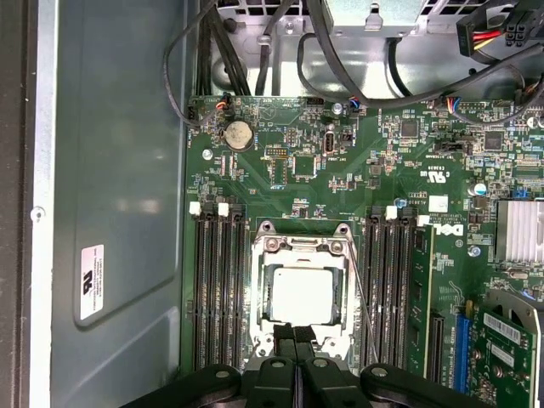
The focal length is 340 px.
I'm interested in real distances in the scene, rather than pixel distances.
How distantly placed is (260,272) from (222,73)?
0.519 ft

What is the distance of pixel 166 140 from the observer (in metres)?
0.222

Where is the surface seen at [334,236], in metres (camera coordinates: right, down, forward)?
(0.045, 0.020, 0.244)

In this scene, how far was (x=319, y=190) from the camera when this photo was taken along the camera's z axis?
0.807 feet

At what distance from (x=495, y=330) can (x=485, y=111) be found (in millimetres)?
147

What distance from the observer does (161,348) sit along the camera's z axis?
23.3 cm

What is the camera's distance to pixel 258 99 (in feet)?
0.816

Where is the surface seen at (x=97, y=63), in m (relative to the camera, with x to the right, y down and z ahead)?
(-0.075, -0.062, 0.142)

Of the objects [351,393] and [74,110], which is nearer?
[351,393]

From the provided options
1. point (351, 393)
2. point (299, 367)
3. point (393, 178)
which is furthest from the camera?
point (393, 178)

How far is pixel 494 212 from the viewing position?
23.6 centimetres

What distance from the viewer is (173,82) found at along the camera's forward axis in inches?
9.03

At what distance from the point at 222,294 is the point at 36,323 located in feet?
0.493

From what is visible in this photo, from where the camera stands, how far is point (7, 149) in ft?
0.345

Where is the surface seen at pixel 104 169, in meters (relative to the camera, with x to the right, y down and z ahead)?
(-0.077, -0.018, 0.152)

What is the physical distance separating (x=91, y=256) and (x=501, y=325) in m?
0.222

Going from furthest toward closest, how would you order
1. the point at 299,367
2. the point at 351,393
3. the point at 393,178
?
the point at 393,178, the point at 299,367, the point at 351,393

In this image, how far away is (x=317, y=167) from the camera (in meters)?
0.246

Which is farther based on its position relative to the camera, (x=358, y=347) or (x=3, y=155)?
(x=358, y=347)

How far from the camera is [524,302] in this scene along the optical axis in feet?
0.590

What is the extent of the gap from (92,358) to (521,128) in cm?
29.6

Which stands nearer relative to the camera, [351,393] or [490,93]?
[351,393]

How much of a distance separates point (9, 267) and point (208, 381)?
7.3 centimetres
